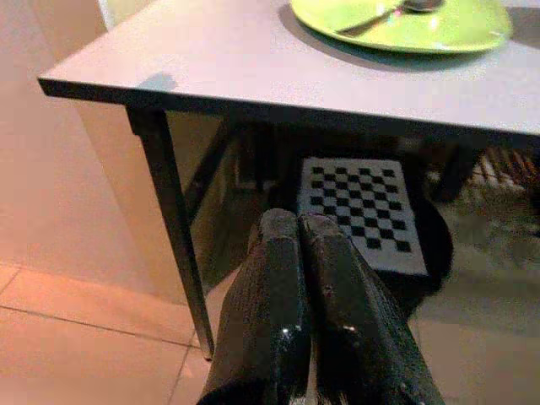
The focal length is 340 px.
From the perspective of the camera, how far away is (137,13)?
0.38 m

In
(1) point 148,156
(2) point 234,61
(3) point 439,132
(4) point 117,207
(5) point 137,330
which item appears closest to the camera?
(3) point 439,132

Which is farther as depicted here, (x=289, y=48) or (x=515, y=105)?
(x=289, y=48)

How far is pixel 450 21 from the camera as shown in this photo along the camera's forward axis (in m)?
0.33

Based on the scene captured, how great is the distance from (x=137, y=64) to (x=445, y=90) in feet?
0.81

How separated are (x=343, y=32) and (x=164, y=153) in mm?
219

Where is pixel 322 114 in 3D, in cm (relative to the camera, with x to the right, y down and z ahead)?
(3.9, -5.8, 23.5)

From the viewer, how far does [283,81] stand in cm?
26.2

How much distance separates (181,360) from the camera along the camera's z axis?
2.615ft

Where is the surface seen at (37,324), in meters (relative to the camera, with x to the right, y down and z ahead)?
(-0.587, 0.327, 0.860)

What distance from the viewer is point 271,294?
0.199ft

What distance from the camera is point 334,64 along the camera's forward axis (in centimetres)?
28.4

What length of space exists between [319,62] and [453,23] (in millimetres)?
154

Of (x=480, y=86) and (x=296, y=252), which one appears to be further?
(x=480, y=86)

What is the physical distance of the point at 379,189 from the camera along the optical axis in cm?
86.8

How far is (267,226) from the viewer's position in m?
0.08

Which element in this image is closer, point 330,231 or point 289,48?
point 330,231

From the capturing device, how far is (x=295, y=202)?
84.3cm

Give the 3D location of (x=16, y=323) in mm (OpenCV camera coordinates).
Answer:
(-642, 325, 863)

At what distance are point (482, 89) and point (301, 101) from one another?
0.15m

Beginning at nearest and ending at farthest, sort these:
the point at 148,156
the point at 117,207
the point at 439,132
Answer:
the point at 439,132 → the point at 148,156 → the point at 117,207

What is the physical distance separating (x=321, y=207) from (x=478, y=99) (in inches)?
23.17

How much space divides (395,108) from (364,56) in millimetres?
83
